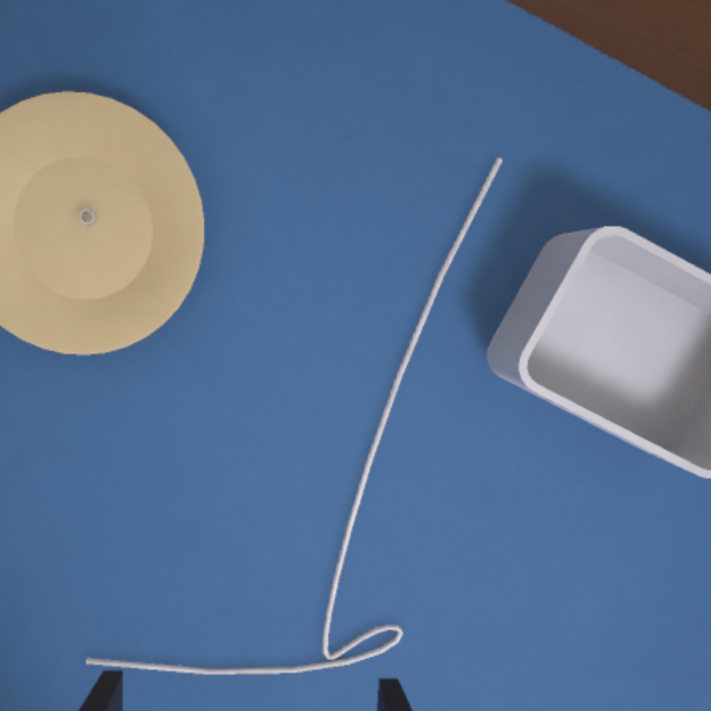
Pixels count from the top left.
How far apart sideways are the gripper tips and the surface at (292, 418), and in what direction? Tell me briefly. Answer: 1.7 cm right.
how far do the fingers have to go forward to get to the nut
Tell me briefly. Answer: About 25.3 cm.
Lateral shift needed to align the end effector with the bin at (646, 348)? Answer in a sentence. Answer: It's 25.2 cm right.
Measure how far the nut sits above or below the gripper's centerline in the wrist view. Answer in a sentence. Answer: Move 15.6 cm up.
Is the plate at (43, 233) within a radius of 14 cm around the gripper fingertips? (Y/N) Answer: N
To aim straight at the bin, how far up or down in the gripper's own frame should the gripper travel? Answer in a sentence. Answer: It's 7.3 cm up.
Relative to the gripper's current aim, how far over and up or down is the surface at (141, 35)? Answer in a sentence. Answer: Go 7.8 cm left and 26.8 cm up.
